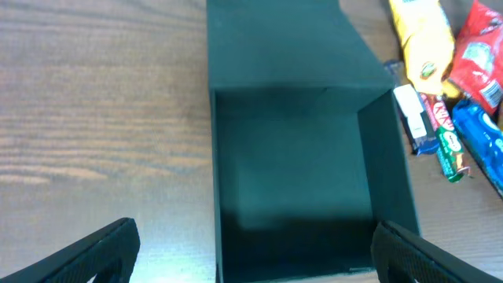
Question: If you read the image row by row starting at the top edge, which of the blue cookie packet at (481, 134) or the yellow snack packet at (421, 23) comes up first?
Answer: the yellow snack packet

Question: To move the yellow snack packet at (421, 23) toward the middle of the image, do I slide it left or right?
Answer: left

